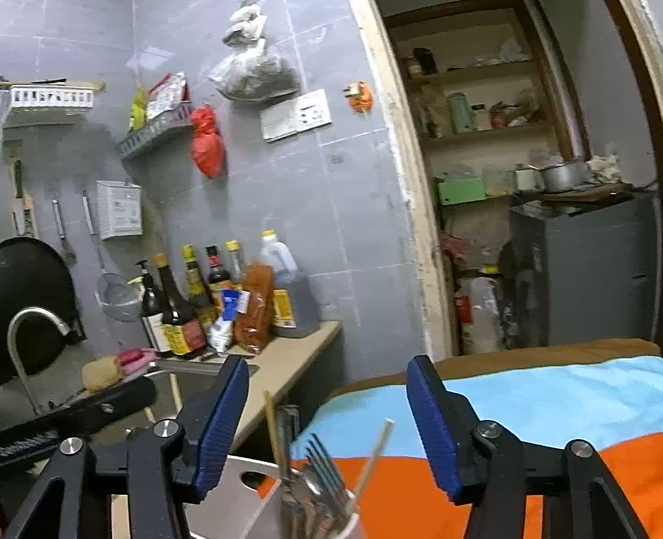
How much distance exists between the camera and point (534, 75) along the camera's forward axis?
1.50 metres

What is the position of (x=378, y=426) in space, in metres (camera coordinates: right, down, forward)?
(0.059, 0.194, 0.387)

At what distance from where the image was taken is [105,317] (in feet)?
2.49

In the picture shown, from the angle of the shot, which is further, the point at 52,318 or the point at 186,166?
the point at 186,166

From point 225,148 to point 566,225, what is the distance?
1.04 m

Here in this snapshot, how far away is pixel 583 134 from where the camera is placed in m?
1.32

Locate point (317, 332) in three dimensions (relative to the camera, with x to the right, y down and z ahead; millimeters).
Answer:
(-33, 148, 793)

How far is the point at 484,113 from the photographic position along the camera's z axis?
67.18 inches

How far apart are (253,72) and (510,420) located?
31.10 inches

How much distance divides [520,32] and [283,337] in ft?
6.90

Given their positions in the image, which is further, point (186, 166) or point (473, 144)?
point (473, 144)

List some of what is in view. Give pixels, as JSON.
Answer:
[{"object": "faucet", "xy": [12, 346]}, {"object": "wok", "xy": [26, 300]}, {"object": "chopstick", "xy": [374, 459]}]

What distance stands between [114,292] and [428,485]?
878mm

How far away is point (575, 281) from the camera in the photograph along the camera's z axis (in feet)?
2.98

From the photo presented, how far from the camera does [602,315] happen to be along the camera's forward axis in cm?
90.0

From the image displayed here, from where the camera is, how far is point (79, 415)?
108 mm

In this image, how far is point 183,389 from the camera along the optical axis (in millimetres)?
730

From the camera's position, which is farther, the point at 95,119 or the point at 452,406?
the point at 95,119
